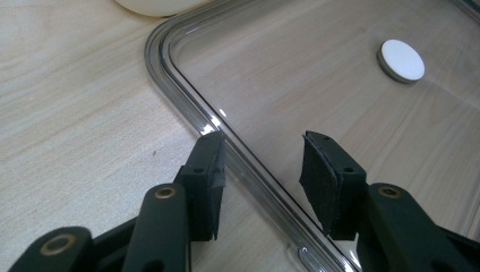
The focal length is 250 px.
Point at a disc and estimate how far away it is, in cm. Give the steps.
Pixel: (402, 60)
Edge pixels: (382, 43), (419, 80)
Size in the image = √((419 - 382)² + (80 - 43)²) = 52 px
True size ≈ 3.6 cm
Distance from the camera = focal length · true size / size in the image = 250 · 3.6 / 52 = 17.3 cm
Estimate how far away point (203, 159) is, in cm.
7.7
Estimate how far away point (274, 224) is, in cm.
11.0
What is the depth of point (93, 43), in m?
0.122
